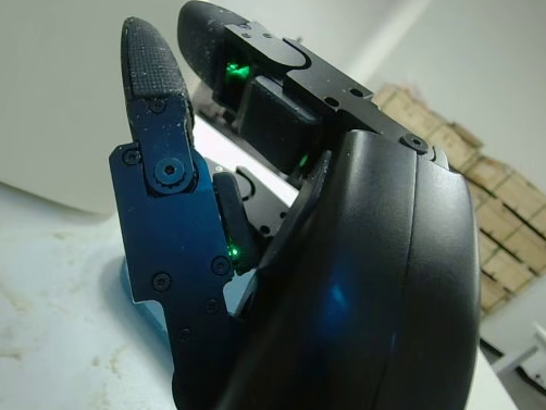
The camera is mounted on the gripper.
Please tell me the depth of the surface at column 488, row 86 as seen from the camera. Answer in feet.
9.9 ft

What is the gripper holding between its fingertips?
It doesn't appear to be holding anything between its fingertips.

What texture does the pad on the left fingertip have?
A fine bumpy, grid-like texture

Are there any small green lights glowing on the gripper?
Yes, small green lights are glowing on it.

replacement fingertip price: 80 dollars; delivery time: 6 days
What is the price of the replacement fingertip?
80 dollars

